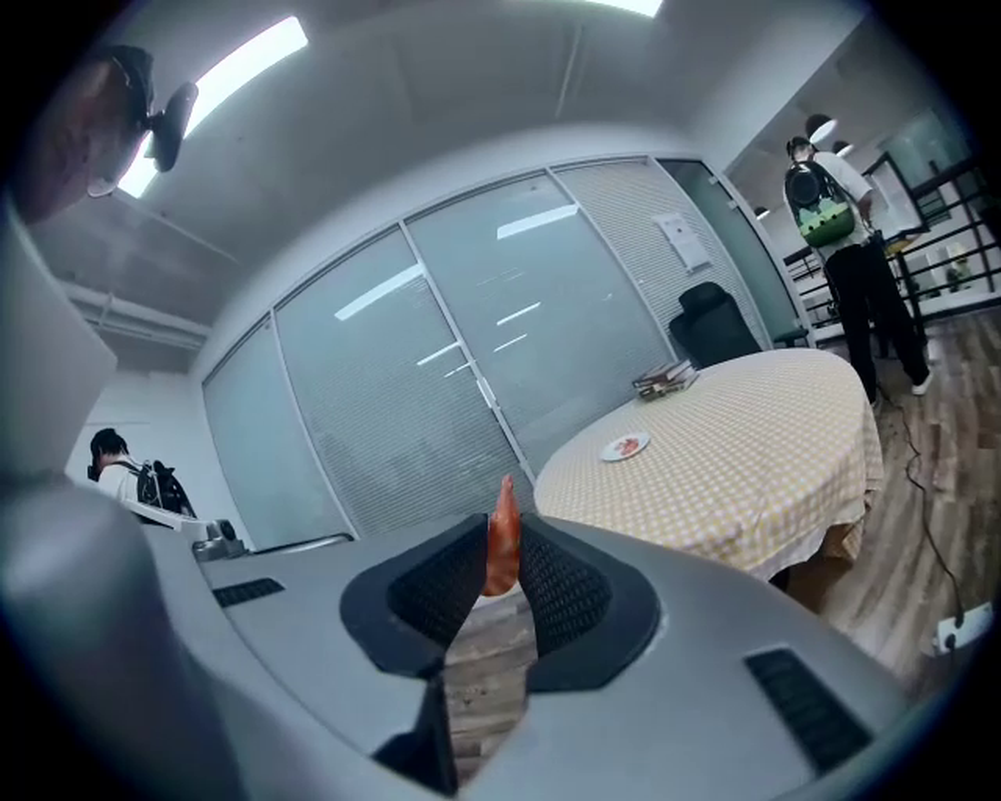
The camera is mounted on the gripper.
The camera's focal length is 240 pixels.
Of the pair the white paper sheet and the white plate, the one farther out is the white paper sheet.
